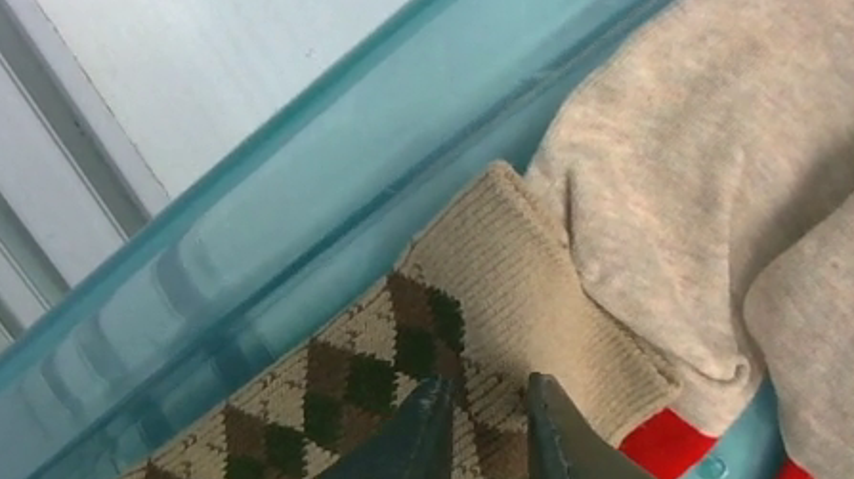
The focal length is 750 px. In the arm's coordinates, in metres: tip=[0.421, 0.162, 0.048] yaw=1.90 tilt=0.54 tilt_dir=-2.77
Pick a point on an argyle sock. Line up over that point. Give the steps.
Argyle sock: pixel (484, 308)
Going straight down, the gripper lands at: (490, 370)
Offset right in the picture ≈ -0.001 m
Offset up in the picture ≈ 0.014 m
Picture right, in the arm's axes = (cos(yaw), sin(yaw)) = (cos(1.90), sin(1.90)) = (-0.323, 0.946)
Picture up, in the arm's axes = (-sin(yaw), cos(yaw)) = (-0.946, -0.323)
Move = offset right × picture right + offset up × picture up = -0.001 × (-0.323, 0.946) + 0.014 × (-0.946, -0.323) = (-0.013, -0.005) m
New position = tip + move = (0.421, 0.162) + (-0.013, -0.005) = (0.408, 0.157) m
Length of the move = √((-0.013)² + (-0.005)²) = 0.014 m
Already lined up (within 0.02 m)? 0.014 < 0.02, so yes
